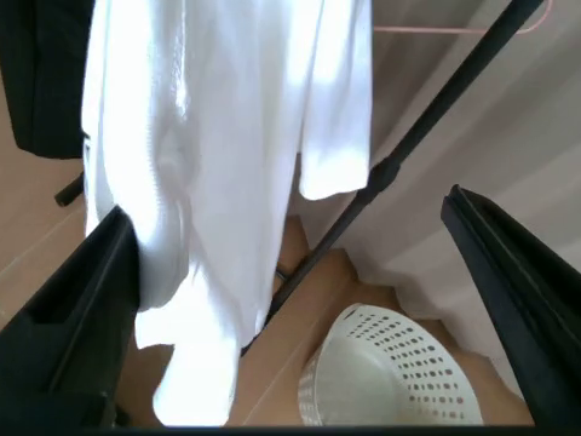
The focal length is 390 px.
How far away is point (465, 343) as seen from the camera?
1297mm

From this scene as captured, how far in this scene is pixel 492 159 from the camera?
72.0 centimetres

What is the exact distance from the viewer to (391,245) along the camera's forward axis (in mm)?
1127

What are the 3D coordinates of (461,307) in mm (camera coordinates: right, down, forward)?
(494, 258, 1147)

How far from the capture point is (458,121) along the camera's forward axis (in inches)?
28.36

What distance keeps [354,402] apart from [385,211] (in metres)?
0.559

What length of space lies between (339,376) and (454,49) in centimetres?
93.2

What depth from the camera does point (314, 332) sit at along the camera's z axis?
1245 millimetres

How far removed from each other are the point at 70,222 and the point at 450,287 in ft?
3.901

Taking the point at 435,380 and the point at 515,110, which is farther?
the point at 435,380

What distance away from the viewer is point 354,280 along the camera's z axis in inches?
53.02

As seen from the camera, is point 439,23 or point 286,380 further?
point 286,380

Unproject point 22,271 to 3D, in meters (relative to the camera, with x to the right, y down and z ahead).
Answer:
(-0.812, 0.164, 1.150)

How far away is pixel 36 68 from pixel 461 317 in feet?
3.957

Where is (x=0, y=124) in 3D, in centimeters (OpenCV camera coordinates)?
(-103.3, -33.5, 135.0)

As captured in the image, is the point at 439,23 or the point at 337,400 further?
the point at 337,400

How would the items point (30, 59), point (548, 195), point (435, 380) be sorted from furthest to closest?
point (435, 380)
point (548, 195)
point (30, 59)

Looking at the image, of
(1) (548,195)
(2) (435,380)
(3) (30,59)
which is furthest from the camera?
(2) (435,380)

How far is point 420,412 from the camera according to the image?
1.085 m

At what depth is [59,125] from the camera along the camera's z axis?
63.7 centimetres

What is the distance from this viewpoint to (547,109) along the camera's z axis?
0.598 m

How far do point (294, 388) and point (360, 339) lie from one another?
9.68 inches

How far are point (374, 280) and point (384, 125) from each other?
70.1 cm
